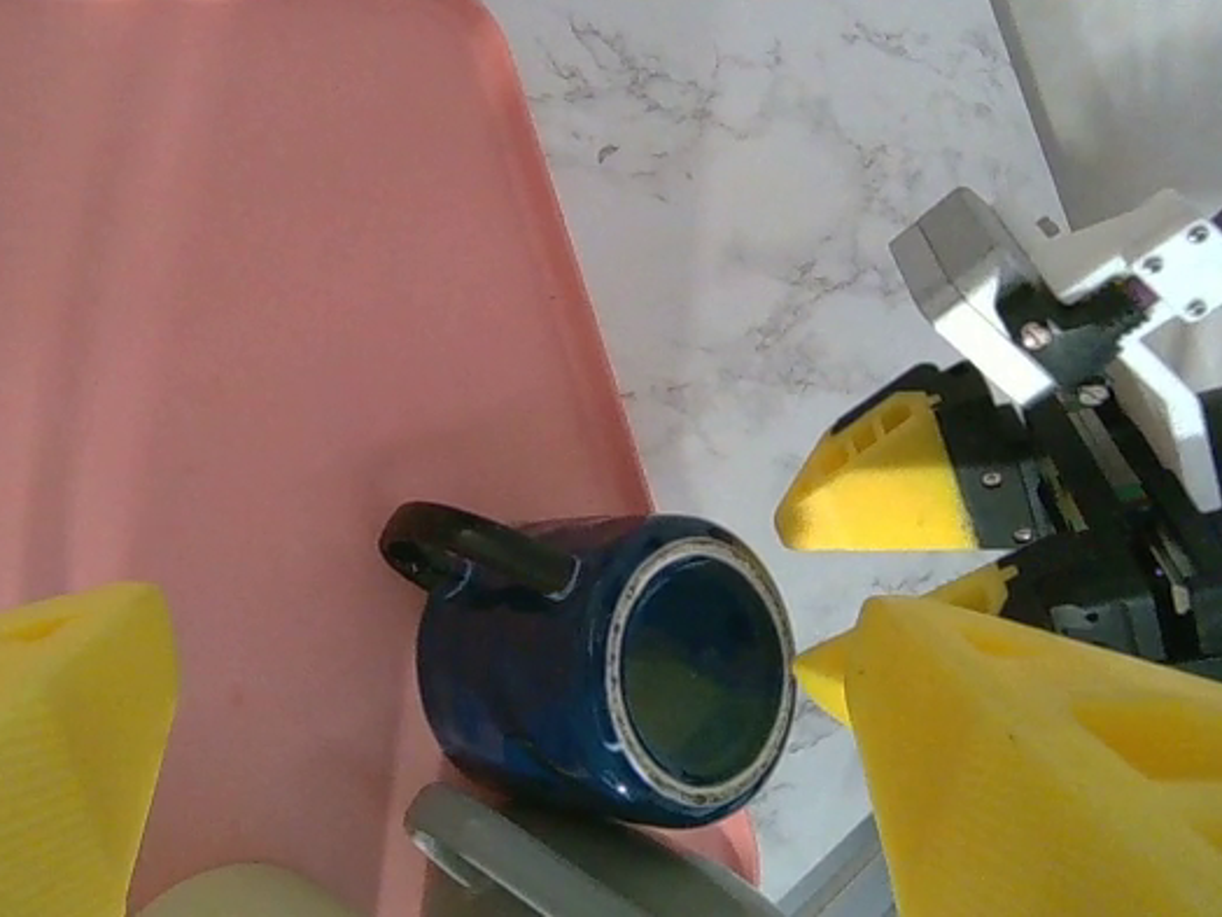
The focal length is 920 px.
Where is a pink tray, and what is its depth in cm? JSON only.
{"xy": [169, 264], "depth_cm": 27.7}
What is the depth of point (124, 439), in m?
0.258
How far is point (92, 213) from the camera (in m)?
0.267
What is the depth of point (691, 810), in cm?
23.5
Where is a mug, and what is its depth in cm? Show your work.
Position in the image: (605, 661)
Opposite edges: (577, 808), (593, 519)
Span in the image = √((593 − 577)² + (808 − 519)²) = 289 px
Real span ≈ 7.7 cm
Distance = focal length × real span / span in the image = 920 × 7.7 / 289 = 24.5 cm
